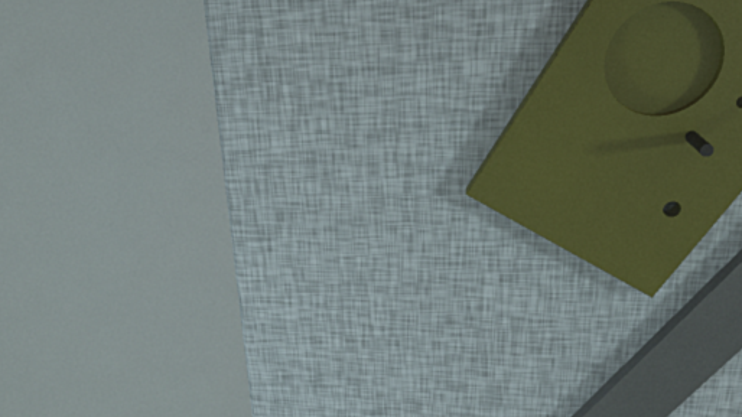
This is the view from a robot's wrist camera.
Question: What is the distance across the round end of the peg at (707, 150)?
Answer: 0.2 inches

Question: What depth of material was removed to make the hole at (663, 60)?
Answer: 0.2 inches

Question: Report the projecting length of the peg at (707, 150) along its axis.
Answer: 0.8 inches

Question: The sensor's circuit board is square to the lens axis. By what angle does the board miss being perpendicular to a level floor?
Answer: 69 degrees

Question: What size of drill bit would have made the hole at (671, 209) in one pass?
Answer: 0.3 inches

